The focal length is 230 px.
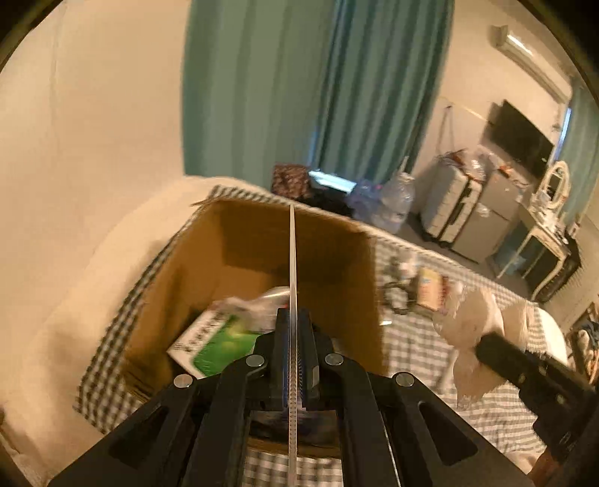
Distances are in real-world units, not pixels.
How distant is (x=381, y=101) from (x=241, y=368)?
2063mm

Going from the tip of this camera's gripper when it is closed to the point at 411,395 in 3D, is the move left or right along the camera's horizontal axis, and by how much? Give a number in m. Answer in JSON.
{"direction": "right", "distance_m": 0.039}

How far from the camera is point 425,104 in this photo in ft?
4.40

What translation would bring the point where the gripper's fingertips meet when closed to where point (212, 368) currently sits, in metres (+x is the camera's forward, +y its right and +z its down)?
(0.090, -0.086, 0.088)

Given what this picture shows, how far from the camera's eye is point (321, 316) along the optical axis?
0.35 meters

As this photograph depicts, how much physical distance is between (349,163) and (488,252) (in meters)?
1.50

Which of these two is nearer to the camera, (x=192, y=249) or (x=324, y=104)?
(x=192, y=249)

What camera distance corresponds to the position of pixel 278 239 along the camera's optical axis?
1.102ft

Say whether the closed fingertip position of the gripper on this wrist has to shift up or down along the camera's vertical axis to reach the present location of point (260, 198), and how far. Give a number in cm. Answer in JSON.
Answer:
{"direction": "up", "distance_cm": 17.4}

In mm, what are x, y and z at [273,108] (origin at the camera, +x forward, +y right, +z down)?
(988, -88, -738)

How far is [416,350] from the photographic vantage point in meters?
0.35

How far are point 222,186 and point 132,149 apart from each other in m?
0.26

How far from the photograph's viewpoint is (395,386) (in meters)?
0.06

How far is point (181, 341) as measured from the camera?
233 millimetres

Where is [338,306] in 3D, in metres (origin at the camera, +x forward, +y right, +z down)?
(0.344, 0.072, 0.078)

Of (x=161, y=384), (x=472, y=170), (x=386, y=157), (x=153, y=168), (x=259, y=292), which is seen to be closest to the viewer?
(x=161, y=384)

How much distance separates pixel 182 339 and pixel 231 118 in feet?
2.62

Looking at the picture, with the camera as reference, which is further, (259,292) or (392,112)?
(392,112)

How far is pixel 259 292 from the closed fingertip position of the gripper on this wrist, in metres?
0.25

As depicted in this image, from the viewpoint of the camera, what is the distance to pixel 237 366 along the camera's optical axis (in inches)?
3.05

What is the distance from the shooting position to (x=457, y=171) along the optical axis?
1.25m

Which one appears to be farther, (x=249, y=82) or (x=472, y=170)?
(x=472, y=170)

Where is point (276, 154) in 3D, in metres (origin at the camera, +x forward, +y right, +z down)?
(1.330, -0.093, -0.624)

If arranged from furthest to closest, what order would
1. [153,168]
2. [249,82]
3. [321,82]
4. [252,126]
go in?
[321,82], [252,126], [249,82], [153,168]

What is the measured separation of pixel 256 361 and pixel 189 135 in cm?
77.1

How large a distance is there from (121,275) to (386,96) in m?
2.04

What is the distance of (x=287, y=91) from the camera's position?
1065mm
